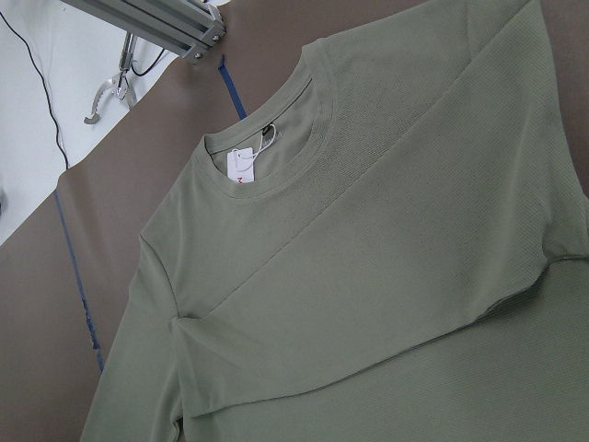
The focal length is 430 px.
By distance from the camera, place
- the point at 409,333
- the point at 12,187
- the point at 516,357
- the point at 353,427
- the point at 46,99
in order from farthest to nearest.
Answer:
the point at 12,187, the point at 46,99, the point at 353,427, the point at 409,333, the point at 516,357

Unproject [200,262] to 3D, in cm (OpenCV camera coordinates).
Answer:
(-12.0, 5.4, 53.2)

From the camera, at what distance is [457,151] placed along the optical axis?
0.368m

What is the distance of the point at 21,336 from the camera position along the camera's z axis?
30.37 inches

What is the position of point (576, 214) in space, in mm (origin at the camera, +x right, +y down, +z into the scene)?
(212, -4, 320)

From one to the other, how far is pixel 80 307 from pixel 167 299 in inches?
8.14

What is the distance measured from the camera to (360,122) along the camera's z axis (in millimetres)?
420

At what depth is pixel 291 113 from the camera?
46.6cm

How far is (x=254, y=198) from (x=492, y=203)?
0.825 feet

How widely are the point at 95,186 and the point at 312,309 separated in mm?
419

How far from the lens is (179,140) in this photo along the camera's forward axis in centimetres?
56.1

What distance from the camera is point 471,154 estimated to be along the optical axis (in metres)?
0.362

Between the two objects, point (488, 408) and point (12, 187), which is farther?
point (12, 187)

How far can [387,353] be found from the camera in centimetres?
39.6

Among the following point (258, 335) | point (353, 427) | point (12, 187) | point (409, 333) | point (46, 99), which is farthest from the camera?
point (12, 187)

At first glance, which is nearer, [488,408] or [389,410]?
[488,408]

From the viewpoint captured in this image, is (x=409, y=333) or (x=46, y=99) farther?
(x=46, y=99)

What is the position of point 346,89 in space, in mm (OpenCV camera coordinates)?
(51, -131, 430)

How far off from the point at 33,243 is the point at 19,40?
1.907 feet

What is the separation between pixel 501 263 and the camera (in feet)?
1.124

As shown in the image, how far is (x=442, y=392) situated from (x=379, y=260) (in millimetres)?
126

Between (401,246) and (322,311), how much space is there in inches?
4.23

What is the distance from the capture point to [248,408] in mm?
486
